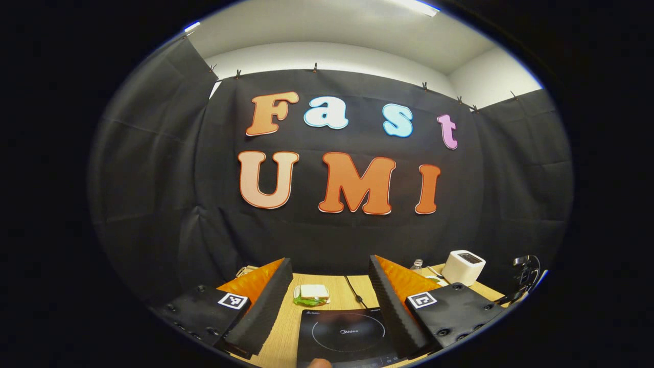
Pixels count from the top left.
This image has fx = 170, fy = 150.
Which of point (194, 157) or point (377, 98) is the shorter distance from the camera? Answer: point (194, 157)
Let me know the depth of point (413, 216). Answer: 687 mm
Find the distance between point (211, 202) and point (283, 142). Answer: 479 mm
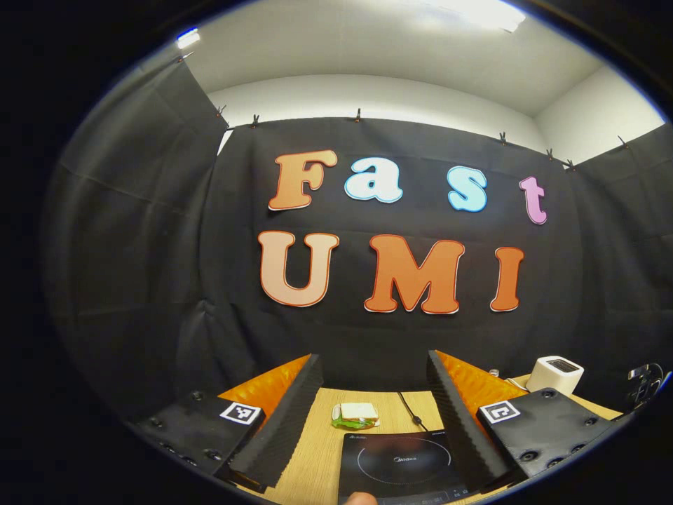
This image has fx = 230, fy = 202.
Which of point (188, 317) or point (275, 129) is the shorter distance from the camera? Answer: point (188, 317)
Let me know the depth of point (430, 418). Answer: 458 mm
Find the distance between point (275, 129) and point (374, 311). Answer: 975 mm
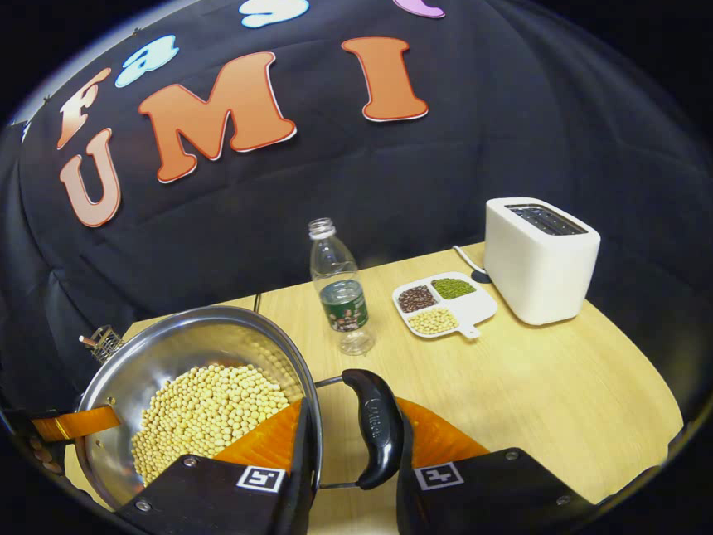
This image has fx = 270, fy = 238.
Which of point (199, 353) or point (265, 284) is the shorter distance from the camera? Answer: point (199, 353)
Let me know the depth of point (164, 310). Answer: 590 mm
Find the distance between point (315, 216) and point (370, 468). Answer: 565 mm
